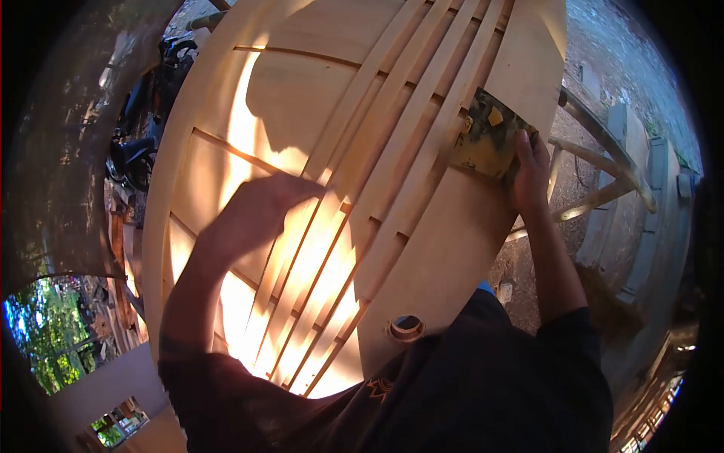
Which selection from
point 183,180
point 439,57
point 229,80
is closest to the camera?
point 439,57

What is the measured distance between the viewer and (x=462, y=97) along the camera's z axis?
0.278m

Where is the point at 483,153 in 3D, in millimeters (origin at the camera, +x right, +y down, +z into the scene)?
(173, -110, 265)

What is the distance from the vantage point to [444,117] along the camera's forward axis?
0.291 meters

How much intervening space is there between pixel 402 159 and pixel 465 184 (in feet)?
0.317

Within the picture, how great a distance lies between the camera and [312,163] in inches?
13.65

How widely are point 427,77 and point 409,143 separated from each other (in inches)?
4.59

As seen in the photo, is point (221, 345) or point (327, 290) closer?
point (327, 290)

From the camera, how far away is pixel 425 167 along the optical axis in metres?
0.312

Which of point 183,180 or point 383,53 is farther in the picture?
point 183,180

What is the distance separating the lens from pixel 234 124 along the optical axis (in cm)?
37.1

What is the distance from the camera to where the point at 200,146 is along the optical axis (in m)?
0.397

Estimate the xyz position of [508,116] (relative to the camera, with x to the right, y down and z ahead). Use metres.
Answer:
(0.196, -0.153, 0.222)

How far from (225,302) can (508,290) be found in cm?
136.1

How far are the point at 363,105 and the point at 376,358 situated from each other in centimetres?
41.6

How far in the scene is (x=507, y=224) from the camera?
0.951 ft

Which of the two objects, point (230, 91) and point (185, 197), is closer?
point (230, 91)

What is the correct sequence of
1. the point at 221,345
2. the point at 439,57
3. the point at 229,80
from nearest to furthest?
the point at 439,57, the point at 229,80, the point at 221,345

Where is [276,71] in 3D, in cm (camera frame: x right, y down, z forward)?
(-14.9, -31.1, 34.0)

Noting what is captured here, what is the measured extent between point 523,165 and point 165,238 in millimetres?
753

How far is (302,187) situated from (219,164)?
0.276m

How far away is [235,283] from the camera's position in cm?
42.1

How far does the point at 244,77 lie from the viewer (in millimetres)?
352
